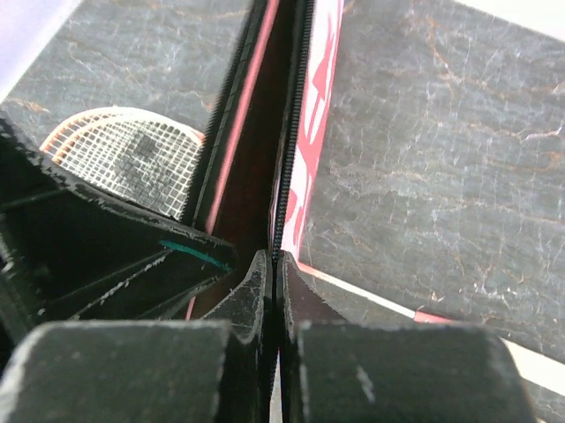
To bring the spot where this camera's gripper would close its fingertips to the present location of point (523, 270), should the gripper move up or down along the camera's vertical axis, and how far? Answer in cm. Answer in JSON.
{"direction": "down", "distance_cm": 3.8}

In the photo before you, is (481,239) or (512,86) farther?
(512,86)

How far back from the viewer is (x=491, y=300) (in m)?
0.34

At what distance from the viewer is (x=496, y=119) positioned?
378mm

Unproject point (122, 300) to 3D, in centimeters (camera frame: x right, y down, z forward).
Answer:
(-6.0, 3.3, 12.9)

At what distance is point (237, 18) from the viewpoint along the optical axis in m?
0.45

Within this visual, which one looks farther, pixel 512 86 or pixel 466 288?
pixel 512 86

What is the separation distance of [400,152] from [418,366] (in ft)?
1.24

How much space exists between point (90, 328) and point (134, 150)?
411 millimetres

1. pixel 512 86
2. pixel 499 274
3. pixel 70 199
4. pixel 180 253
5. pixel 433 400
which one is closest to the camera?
pixel 433 400

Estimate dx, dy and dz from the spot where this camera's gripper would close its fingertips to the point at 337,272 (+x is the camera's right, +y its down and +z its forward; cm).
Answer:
(6.1, 4.2, 21.1)

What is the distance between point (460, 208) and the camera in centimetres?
36.1

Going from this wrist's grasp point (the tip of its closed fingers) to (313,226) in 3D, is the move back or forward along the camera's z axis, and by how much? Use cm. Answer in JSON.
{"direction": "forward", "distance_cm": 22.4}

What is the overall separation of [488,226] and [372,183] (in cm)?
12.5

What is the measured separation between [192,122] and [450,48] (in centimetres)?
32.0

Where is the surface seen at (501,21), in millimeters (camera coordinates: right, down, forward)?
(262, -227, 405)

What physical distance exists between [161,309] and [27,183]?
0.07 m

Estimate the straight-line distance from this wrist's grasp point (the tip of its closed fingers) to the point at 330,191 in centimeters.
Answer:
24.2

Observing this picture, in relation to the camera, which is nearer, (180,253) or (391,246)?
(180,253)

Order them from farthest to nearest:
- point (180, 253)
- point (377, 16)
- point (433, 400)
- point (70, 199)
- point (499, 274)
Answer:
point (377, 16) → point (499, 274) → point (180, 253) → point (70, 199) → point (433, 400)

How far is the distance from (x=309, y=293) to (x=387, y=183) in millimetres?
303

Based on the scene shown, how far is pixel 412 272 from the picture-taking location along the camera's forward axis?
0.35 m

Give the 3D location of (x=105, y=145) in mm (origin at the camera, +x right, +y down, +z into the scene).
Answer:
(-211, -80, 413)

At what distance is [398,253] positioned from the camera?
35.7cm

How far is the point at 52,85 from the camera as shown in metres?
0.46

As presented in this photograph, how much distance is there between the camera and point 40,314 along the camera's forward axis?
103 millimetres

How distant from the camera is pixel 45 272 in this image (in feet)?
0.36
